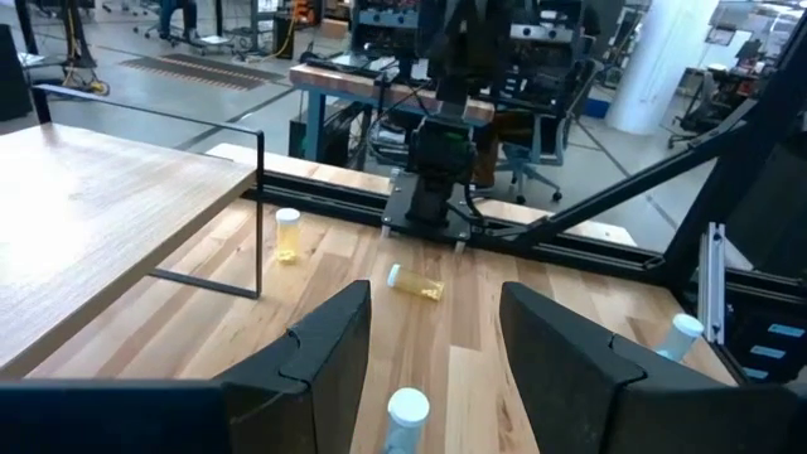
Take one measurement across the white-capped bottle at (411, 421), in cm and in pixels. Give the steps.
Physical size ≈ 2.5 cm
Edges: (387, 419), (425, 423)
Apparent size = √((425 − 387)² + (423 − 419)²) = 38 px
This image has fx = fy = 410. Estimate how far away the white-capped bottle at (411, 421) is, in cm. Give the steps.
Depth = focal length × physical size ÷ apparent size = 410 × 2.5 ÷ 38 = 27.0 cm
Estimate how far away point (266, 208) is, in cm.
57.5
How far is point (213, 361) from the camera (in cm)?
34.5
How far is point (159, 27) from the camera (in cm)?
462.1
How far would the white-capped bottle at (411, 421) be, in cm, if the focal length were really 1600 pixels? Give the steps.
Depth = focal length × physical size ÷ apparent size = 1600 × 2.5 ÷ 38 = 105.3 cm
